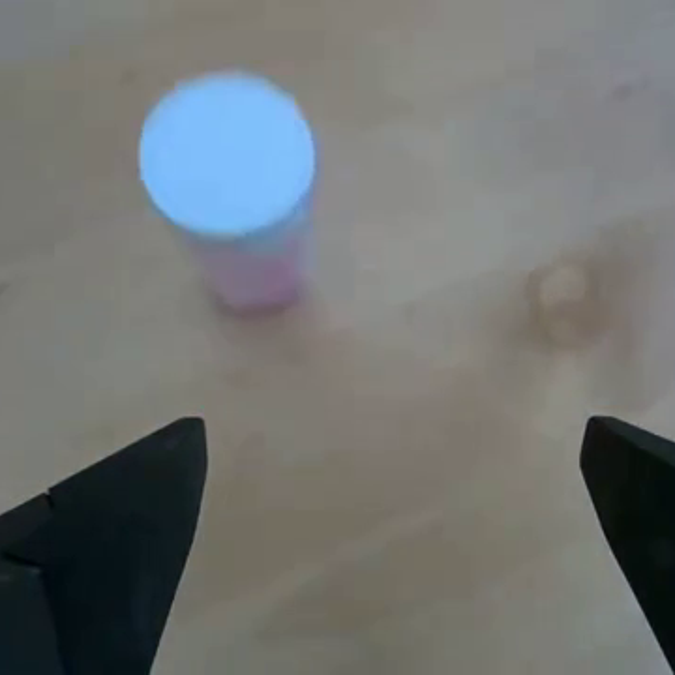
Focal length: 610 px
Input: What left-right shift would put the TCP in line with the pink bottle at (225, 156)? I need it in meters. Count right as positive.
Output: -0.026
